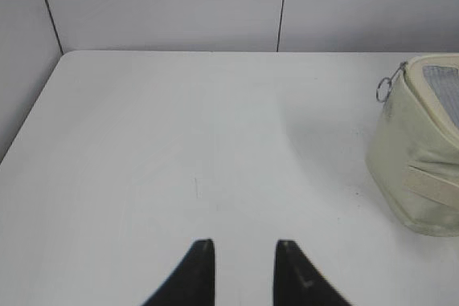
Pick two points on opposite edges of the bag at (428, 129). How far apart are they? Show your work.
Actual size ≈ 19.5 cm
Edge pixels: (428, 54), (428, 234)
Size in the image = 234 − 54 = 180 px
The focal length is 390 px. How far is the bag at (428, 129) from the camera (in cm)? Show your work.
Depth = focal length × actual size ÷ size in the image = 390 × 19.5 ÷ 180 = 42.2 cm
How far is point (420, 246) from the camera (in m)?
0.423
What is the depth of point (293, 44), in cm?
74.6
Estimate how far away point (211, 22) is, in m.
0.703
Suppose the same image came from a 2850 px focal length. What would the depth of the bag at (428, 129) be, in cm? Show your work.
Depth = focal length × actual size ÷ size in the image = 2850 × 19.5 ÷ 180 = 308.8 cm
